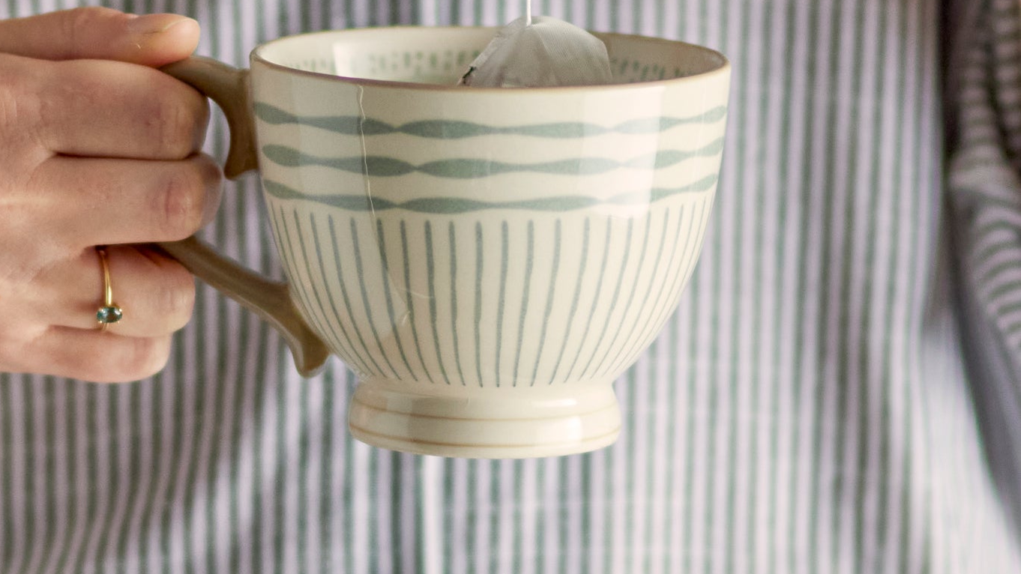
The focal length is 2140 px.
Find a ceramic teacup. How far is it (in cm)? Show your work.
Location: (468, 224)
Endpoints: (225, 170), (693, 264)
Apparent span = sqrt((693 - 225)**2 + (264 - 170)**2) = 477 px
True span ~ 10.9 cm
Depth = focal length * true span / apparent span = 2140 * 10.9 / 477 = 48.9 cm
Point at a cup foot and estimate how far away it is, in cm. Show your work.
Location: (484, 420)
Endpoints: (349, 417), (619, 420)
Apparent span = sqrt((619 - 349)**2 + (420 - 417)**2) = 270 px
True span ~ 6.4 cm
Depth = focal length * true span / apparent span = 2140 * 6.4 / 270 = 50.7 cm
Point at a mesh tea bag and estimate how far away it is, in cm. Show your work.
Location: (540, 56)
Endpoints: (472, 62), (606, 52)
Apparent span = sqrt((606 - 472)**2 + (62 - 52)**2) = 134 px
True span ~ 3.4 cm
Depth = focal length * true span / apparent span = 2140 * 3.4 / 134 = 54.3 cm
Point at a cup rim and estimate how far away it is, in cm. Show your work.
Location: (465, 88)
Endpoints: (249, 56), (726, 70)
Apparent span = sqrt((726 - 249)**2 + (70 - 56)**2) = 477 px
True span ~ 11.3 cm
Depth = focal length * true span / apparent span = 2140 * 11.3 / 477 = 50.7 cm
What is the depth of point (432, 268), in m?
0.480
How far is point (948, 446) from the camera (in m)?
0.722
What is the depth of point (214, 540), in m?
0.695
